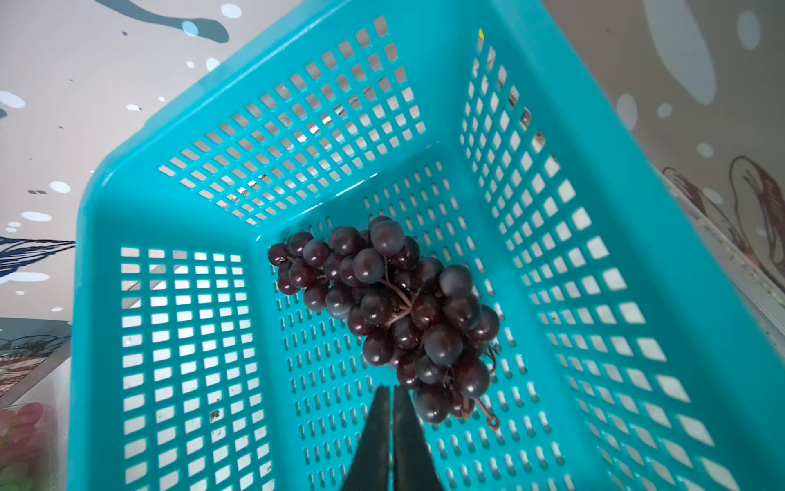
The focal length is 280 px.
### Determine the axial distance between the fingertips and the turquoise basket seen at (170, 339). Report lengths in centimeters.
6.7 cm

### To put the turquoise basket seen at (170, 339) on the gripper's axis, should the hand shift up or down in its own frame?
down

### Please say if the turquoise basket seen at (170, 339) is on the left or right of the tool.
left

